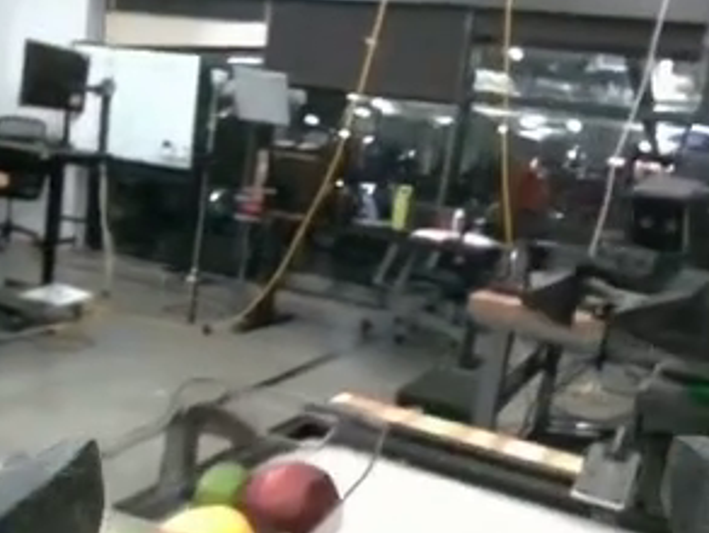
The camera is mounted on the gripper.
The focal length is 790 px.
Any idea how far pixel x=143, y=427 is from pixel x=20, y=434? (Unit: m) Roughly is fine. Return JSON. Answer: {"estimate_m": 0.4}
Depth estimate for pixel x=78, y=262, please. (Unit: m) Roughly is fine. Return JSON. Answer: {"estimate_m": 5.3}
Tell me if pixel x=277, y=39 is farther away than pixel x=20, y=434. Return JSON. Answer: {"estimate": true}
